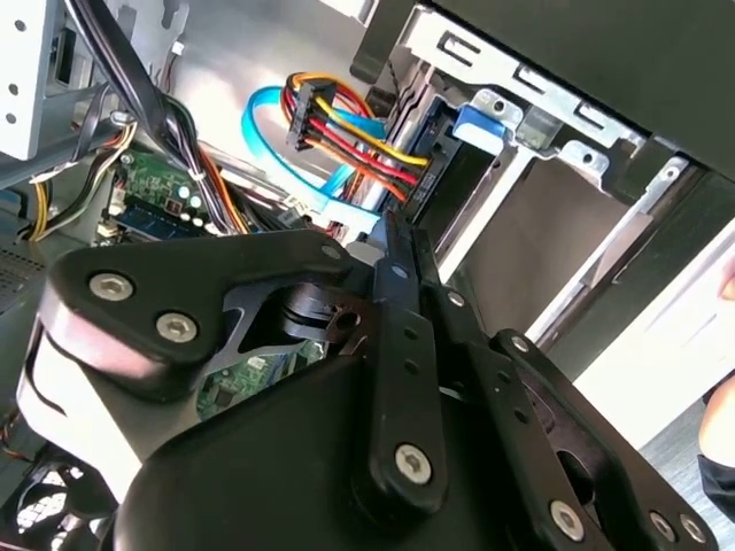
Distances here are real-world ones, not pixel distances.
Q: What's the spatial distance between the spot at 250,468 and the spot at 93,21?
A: 18.0 centimetres.
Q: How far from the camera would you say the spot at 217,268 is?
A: 8.9 centimetres.
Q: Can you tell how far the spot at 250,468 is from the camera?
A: 6.2 centimetres.
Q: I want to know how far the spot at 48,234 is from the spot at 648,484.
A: 39.2 centimetres.
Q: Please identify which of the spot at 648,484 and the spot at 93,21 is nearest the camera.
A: The spot at 648,484.
